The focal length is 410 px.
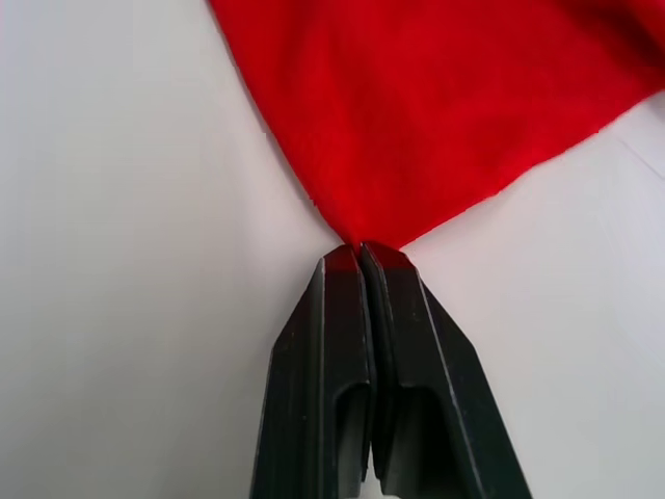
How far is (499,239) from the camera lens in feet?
0.349

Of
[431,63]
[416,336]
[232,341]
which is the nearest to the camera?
[416,336]

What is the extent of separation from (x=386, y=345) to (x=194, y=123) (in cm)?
8.1

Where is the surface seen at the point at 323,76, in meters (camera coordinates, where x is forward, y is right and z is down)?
(0.117, -0.002, -0.049)

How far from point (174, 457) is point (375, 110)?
0.096 meters

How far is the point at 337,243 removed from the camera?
0.100 meters

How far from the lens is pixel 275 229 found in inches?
3.96

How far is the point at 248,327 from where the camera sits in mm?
91

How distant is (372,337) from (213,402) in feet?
0.129

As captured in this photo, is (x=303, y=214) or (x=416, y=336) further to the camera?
(x=303, y=214)

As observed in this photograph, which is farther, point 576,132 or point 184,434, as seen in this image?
point 576,132

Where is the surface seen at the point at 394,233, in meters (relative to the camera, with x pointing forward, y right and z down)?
(0.102, 0.016, -0.003)

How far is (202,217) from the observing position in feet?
0.327

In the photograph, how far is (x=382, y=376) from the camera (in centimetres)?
6.0

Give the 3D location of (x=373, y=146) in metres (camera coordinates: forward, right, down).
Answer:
(0.110, 0.011, -0.027)

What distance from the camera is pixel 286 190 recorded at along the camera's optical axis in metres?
0.104

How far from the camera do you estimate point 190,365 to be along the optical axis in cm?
8.6

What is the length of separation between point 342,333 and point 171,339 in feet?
0.145

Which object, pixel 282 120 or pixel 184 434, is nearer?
pixel 184 434

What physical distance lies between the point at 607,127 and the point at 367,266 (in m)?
0.113

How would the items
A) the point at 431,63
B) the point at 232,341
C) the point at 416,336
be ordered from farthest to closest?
the point at 431,63 > the point at 232,341 > the point at 416,336

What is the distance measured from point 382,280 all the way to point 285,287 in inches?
1.23

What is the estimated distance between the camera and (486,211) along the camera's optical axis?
0.353 ft
